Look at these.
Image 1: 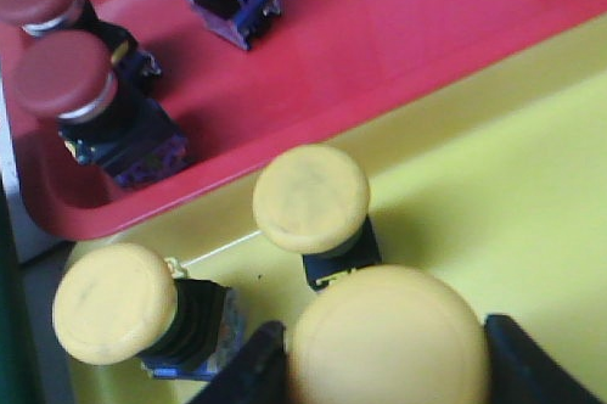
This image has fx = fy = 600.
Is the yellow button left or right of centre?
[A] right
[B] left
[B] left

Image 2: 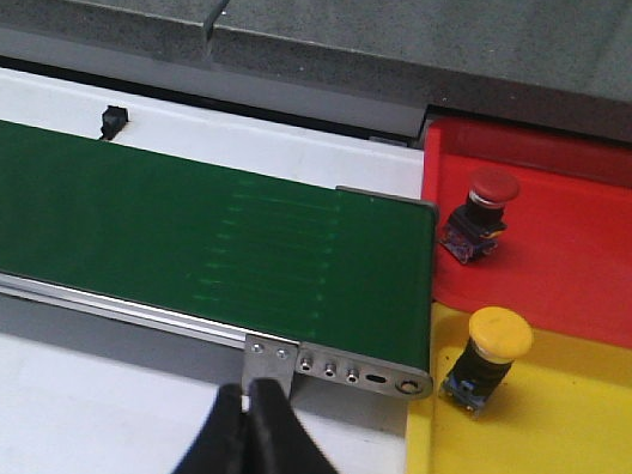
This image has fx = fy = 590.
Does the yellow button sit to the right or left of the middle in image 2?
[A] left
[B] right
[B] right

